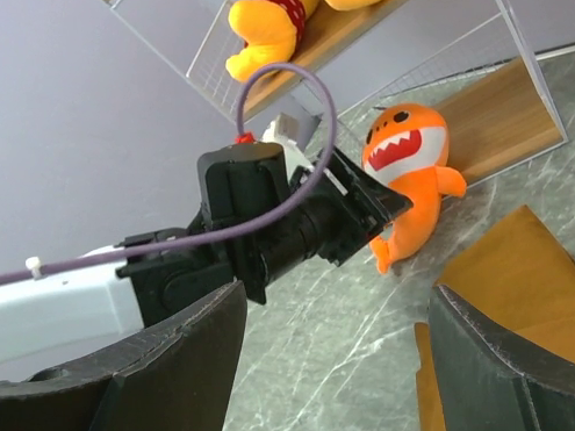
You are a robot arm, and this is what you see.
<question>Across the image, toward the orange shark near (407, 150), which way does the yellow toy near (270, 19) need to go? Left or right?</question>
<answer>right</answer>
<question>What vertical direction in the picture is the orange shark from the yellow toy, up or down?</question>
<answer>down</answer>
